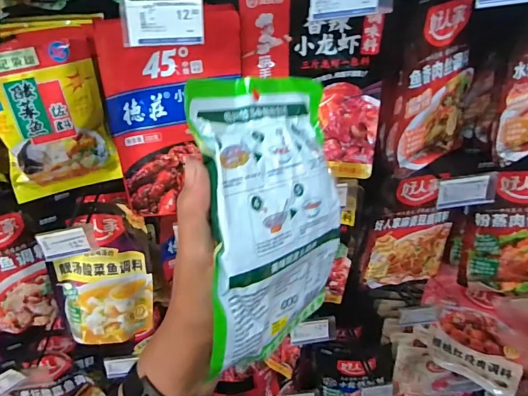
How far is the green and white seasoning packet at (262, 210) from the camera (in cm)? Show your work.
Edge pixels: (245, 77), (271, 353)
Real size ≈ 20.5 cm
Size in pixels = √((271 − 245)² + (353 − 77)²) = 277 px
Focal length ≈ 380 px
Depth = focal length × real size ÷ size in pixels = 380 × 20.5 ÷ 277 = 28.1 cm
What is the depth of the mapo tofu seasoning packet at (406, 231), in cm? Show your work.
Edge pixels: (427, 175), (392, 285)
Real size ≈ 19.3 cm
Size in pixels = √((427 − 392)² + (285 − 175)²) = 115 px
Depth = focal length × real size ÷ size in pixels = 380 × 19.3 ÷ 115 = 63.8 cm
